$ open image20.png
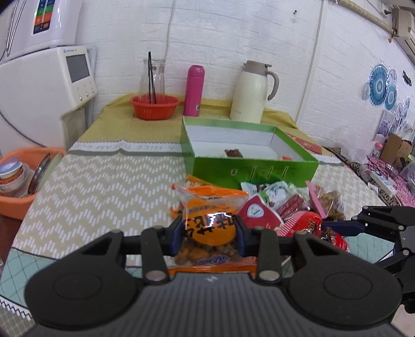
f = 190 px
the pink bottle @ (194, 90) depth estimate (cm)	67.0
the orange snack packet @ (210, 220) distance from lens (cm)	12.9
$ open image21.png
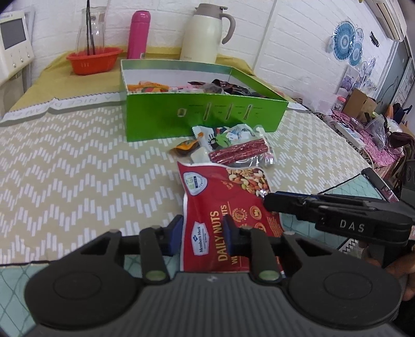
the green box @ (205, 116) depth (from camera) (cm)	26.9
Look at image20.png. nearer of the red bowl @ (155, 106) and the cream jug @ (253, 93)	red bowl
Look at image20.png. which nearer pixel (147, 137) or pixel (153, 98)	pixel (147, 137)
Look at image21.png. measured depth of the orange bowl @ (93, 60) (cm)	38.6
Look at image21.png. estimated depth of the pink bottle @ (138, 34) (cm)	46.1
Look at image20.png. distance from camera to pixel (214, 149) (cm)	49.7
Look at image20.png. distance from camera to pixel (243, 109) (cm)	72.9
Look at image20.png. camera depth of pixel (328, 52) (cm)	73.0
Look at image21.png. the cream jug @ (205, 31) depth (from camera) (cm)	52.2
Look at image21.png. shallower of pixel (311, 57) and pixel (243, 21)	pixel (243, 21)
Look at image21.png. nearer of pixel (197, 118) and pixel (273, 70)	pixel (197, 118)
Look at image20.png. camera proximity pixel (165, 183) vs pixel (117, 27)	pixel (165, 183)
